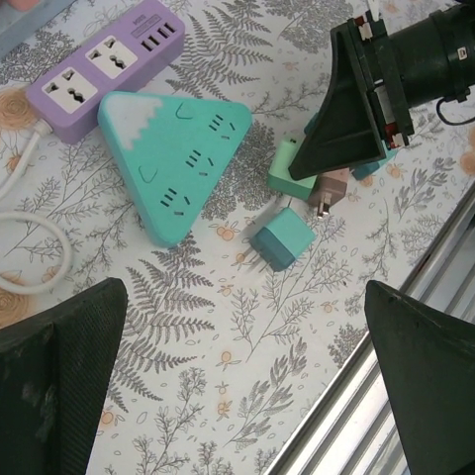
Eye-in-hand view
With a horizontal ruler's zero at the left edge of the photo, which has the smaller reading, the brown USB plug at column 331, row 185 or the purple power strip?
the purple power strip
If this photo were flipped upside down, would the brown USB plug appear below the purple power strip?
no
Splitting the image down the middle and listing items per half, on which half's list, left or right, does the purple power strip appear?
left
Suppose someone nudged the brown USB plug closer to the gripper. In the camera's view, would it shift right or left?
left
